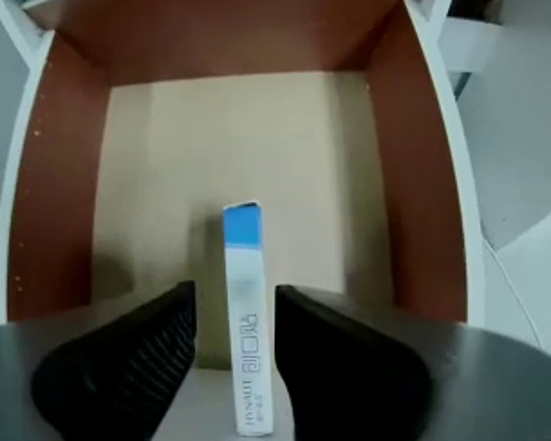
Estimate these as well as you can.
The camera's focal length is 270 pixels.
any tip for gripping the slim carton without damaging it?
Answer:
Squeeze gently so it doesn't crush.
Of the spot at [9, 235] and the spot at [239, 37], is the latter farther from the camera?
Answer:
yep
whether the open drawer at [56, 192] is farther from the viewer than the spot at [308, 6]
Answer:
yep
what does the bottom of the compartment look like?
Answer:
It's a plain, flat beige panel.
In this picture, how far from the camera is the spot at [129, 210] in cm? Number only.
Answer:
24.3
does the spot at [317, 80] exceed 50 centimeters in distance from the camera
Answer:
nope
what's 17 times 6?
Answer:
102
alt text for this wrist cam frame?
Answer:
A black two-fingered gripper is positioned around a slim upright carton over an open compartment with reddish-brown sides.
